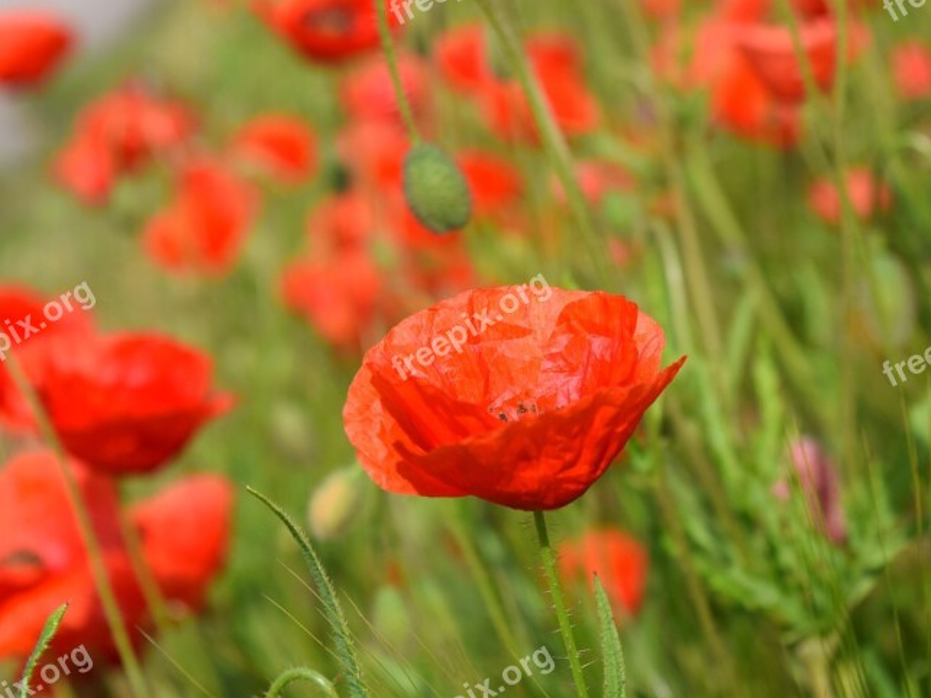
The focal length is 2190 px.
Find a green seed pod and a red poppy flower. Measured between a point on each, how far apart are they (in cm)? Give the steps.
Green seed pod: at (436, 190), depth ≈ 46.7 cm
Red poppy flower: at (506, 394), depth ≈ 40.3 cm
Difference across the image ≈ 4.6 cm
Depth difference = 46.7 - 40.3 = 6.4 cm
Straight-line distance = √(difference across the image² + depth difference²) = √(4.6² + 6.4²) = 7.9 cm
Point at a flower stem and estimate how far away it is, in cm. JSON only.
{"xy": [70, 482], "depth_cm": 49.9}
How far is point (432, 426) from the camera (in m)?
0.390
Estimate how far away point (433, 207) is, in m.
0.466
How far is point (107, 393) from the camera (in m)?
0.537
